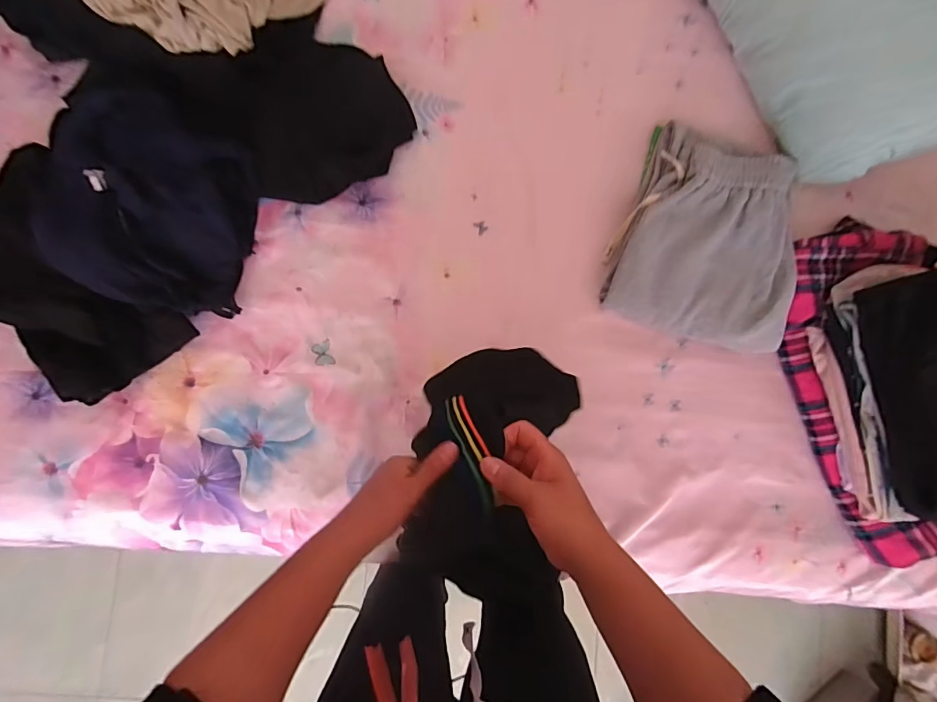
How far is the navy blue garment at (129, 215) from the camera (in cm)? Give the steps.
Edges: (143, 87), (143, 306)
Real size ≈ 30.3 cm
Size in the image = 306 − 87 = 219 px
Focal length ≈ 460 px
Distance = focal length × real size / size in the image = 460 × 30.3 / 219 = 63.6 cm
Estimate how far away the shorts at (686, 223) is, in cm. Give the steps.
Edges: (739, 152), (680, 339)
Real size ≈ 29.8 cm
Size in the image = √((739 − 680)² + (339 − 152)²) = 196 px
Distance = focal length × real size / size in the image = 460 × 29.8 / 196 = 69.9 cm
